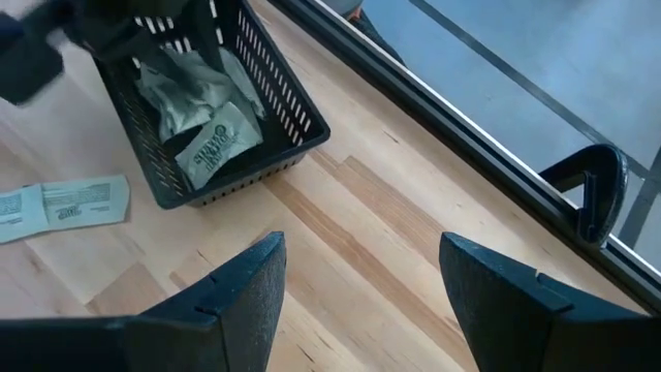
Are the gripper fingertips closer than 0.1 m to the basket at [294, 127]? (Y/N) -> N
